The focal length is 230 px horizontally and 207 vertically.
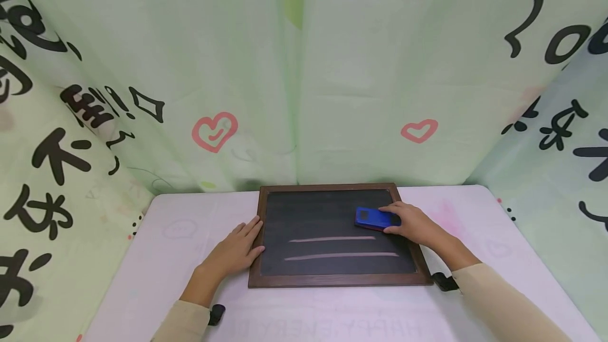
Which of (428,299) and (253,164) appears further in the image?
(253,164)

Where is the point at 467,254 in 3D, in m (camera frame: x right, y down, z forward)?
(0.316, 0.171, 0.426)

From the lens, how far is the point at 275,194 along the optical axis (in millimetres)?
665

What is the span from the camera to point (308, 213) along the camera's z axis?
62.3 centimetres

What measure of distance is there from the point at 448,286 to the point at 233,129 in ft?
1.942

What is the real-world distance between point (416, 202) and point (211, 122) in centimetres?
59.7

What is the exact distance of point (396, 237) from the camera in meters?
0.564

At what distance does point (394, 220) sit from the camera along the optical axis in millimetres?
569

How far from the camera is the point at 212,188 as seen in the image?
0.706m

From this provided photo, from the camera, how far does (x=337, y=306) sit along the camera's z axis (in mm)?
486

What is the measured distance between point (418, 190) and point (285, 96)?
20.44 inches

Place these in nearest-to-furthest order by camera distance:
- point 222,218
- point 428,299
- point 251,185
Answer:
point 428,299, point 222,218, point 251,185

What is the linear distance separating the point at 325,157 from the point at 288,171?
12.0 centimetres

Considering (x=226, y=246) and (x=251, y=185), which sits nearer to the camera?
(x=226, y=246)

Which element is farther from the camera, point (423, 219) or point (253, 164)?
point (253, 164)

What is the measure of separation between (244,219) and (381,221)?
0.361 metres

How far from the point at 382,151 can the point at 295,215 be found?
30.1 centimetres

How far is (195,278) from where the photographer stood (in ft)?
1.436

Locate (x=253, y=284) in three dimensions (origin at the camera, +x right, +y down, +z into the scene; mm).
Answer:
(-95, 282, 516)

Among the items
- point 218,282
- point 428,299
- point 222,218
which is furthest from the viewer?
point 222,218

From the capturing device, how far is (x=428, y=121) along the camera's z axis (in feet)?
1.793

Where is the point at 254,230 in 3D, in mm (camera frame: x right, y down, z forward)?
(-102, 164, 571)

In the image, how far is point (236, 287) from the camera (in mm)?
509
